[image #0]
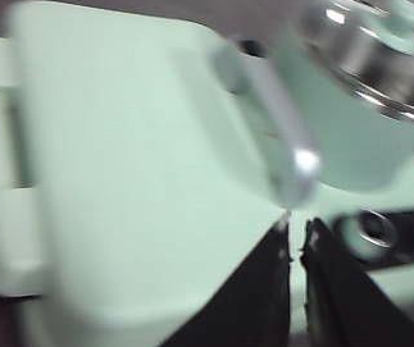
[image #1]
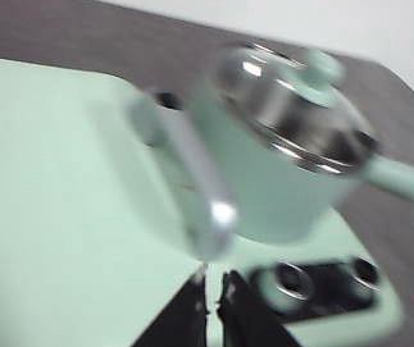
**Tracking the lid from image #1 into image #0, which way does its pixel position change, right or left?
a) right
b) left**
a

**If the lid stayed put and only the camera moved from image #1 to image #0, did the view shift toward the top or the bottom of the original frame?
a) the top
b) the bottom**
b

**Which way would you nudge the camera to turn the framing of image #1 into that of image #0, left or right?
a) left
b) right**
a

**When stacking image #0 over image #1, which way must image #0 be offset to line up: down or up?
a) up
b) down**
b

